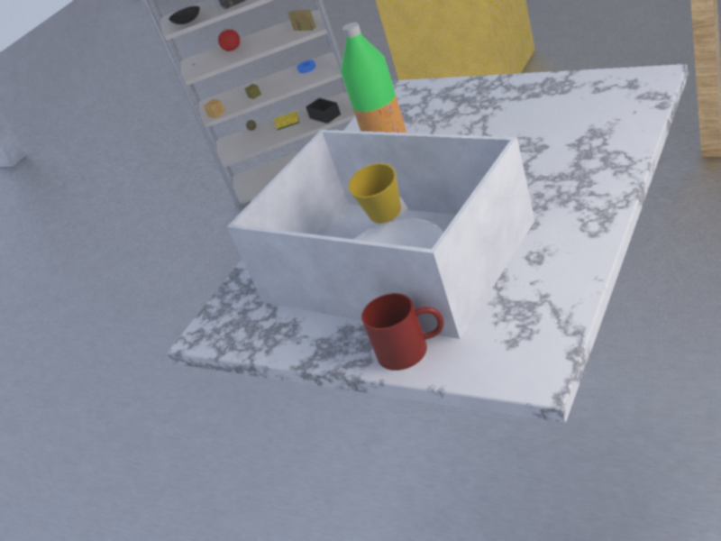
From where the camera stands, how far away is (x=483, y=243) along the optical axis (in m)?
1.361

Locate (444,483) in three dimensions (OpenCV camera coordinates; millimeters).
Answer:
(204, 516, 2111)

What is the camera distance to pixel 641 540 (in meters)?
1.846

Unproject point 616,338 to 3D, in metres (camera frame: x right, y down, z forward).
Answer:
(0.679, 0.181, 2.318)

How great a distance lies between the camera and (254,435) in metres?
2.432

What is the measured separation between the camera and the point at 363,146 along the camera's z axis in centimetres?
159.7

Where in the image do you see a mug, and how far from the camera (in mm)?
(401, 337), 1282 mm

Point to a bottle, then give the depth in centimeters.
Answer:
(369, 85), 163.9 centimeters

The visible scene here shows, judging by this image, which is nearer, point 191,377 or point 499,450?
point 499,450

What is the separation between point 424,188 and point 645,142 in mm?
414

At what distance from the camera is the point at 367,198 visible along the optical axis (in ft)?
4.756

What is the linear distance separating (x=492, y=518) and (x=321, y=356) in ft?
2.696

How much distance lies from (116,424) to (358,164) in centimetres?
141.0

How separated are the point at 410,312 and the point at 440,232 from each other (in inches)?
9.83

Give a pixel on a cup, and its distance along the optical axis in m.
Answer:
[374, 184], 1.522 m

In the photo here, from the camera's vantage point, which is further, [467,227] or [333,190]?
[333,190]

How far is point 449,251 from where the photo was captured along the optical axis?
4.175 ft

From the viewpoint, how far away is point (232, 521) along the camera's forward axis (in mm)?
2213

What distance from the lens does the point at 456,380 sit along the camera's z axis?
4.164ft

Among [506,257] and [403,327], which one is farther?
[506,257]
